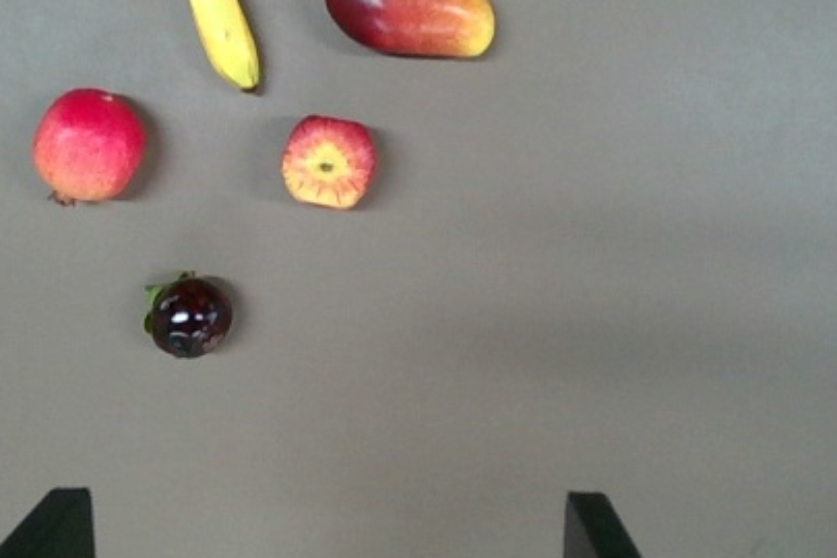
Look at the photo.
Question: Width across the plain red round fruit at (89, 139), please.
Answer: 73 mm

